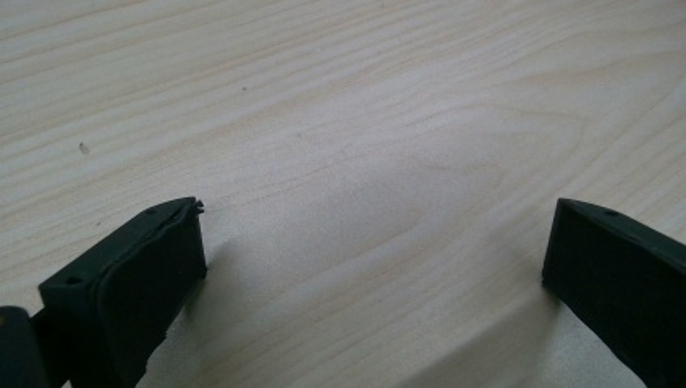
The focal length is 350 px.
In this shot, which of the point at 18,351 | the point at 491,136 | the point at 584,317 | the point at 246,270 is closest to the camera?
the point at 18,351

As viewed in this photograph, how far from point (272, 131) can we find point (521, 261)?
8.6cm

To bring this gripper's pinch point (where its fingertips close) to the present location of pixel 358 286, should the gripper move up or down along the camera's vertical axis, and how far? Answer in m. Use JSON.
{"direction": "down", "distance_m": 0.017}

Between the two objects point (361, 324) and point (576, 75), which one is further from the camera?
point (576, 75)

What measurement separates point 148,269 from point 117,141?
0.231ft

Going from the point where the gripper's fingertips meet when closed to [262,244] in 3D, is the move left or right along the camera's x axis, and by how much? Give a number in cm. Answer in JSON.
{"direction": "left", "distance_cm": 3.2}

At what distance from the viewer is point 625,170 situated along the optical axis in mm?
111

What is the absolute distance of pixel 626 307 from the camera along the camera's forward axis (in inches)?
2.44

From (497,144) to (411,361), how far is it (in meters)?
0.07

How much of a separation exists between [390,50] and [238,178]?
7.5cm

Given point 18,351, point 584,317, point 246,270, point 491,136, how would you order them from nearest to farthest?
point 18,351 → point 584,317 → point 246,270 → point 491,136

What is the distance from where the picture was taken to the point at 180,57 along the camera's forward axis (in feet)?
0.44

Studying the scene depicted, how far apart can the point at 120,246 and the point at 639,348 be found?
9.4 centimetres

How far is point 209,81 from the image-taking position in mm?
128

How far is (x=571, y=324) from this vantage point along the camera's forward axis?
90mm

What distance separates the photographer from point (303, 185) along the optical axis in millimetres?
108

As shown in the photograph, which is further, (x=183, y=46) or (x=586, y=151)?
(x=183, y=46)

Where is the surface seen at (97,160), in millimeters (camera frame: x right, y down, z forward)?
(-79, -11, 113)

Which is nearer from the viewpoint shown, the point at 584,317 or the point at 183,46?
the point at 584,317

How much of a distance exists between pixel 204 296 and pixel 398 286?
0.171ft

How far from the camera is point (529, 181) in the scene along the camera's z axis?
4.29 inches

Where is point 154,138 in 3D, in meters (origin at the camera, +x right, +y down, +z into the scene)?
(-0.063, -0.019, 0.116)

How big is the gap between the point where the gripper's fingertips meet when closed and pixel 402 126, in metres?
0.03

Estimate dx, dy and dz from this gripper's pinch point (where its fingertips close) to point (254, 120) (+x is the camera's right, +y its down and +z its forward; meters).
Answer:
(-0.040, -0.033, 0.006)

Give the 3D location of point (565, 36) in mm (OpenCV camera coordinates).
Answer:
(88, -63, 138)

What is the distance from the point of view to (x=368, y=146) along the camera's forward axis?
11.5 cm

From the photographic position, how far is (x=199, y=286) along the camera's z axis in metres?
0.09
